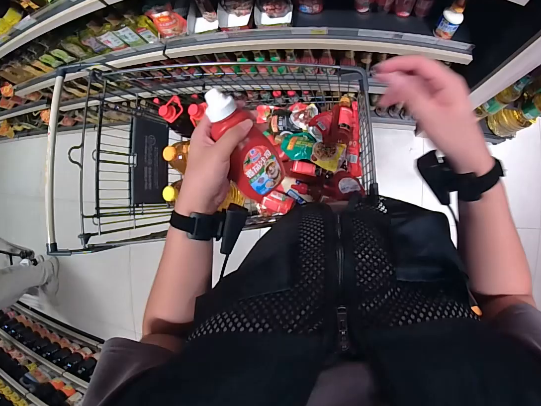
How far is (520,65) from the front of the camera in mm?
501

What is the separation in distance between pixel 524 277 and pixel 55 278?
2.464 metres

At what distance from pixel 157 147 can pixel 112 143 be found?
0.162 m

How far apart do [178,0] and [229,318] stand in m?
0.947

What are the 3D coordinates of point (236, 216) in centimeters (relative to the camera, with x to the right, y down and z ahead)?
(-4.7, 1.8, 42.4)

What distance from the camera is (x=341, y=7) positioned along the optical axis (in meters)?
0.707

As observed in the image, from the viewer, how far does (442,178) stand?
1.061 feet

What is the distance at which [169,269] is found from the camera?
0.381 m

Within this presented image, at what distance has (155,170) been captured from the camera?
0.900m

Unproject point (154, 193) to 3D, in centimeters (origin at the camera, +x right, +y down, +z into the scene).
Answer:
(-36.1, -2.8, 90.0)

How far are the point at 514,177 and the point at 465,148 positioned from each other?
5.147 feet

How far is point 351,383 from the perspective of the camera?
0.174m

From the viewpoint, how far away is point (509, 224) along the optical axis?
283 mm

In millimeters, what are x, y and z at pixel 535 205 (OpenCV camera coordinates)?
(1486, 19, 1245)

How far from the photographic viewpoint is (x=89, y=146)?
2.274 feet

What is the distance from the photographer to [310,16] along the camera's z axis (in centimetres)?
72.1

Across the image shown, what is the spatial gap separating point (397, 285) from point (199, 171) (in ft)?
0.854
